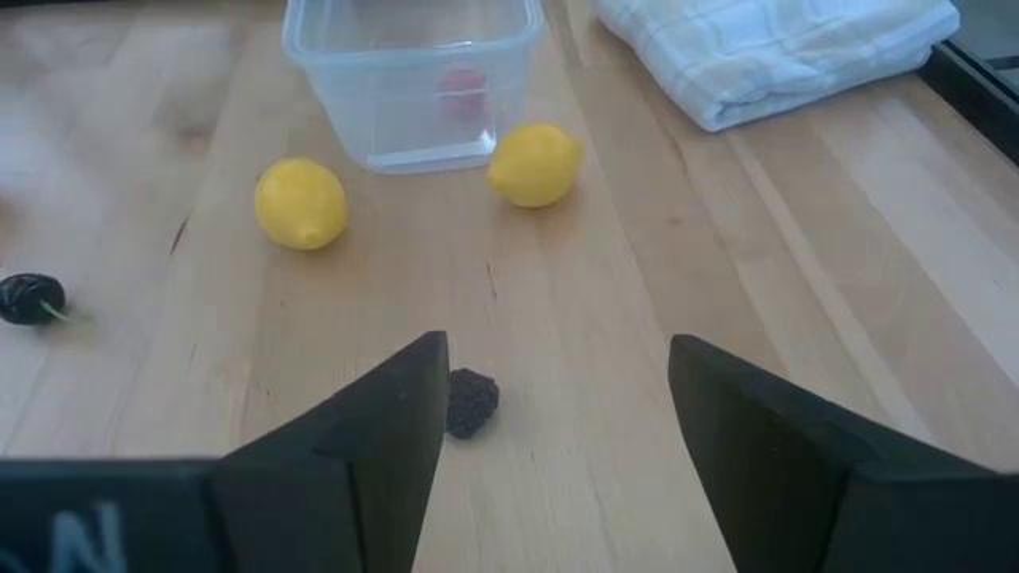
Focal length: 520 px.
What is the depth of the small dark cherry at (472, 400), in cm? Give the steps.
Real size ≈ 2.6 cm
Endpoints: (470, 438), (475, 372)
Apparent size = √((475 − 470)² + (438 − 372)²) = 66 px
Depth = focal length × real size / apparent size = 520 × 2.6 / 66 = 20.5 cm
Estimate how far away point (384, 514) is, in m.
0.077
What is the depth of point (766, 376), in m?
0.085
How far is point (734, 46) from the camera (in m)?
0.315
